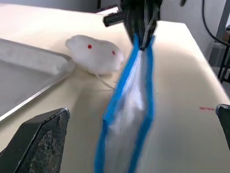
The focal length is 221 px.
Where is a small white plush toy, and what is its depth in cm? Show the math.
Position in the image: (93, 53)
Edge pixels: (87, 71), (99, 39)
Span in the image = sqrt((99 - 87)**2 + (71 - 39)**2) = 34 px
Physical span ~ 4.9 cm
Depth = focal length * physical span / span in the image = 221 * 4.9 / 34 = 31.9 cm
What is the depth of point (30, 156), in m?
0.063
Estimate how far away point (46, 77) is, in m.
0.313
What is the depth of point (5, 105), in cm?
24.8
